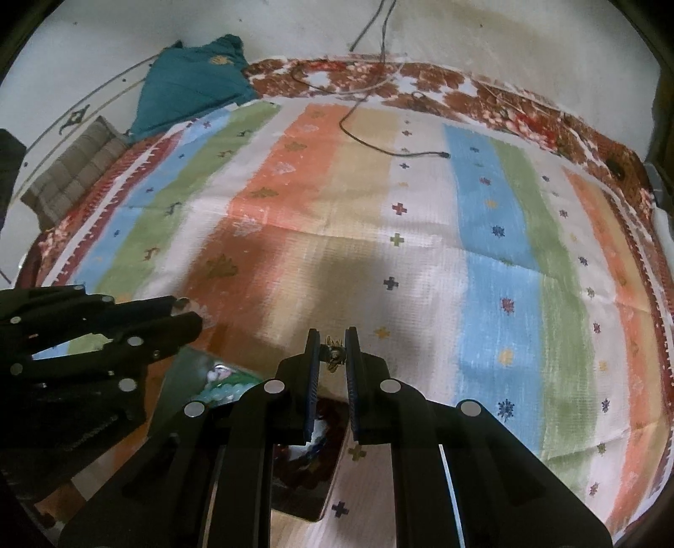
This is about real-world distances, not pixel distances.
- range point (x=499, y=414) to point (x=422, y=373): 9 cm
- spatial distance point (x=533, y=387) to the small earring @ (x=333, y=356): 24 cm
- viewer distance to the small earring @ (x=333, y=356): 12 cm
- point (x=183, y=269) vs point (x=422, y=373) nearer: point (x=422, y=373)
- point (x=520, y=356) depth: 22 cm
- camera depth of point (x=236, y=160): 41 cm
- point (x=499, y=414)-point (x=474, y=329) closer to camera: point (x=499, y=414)
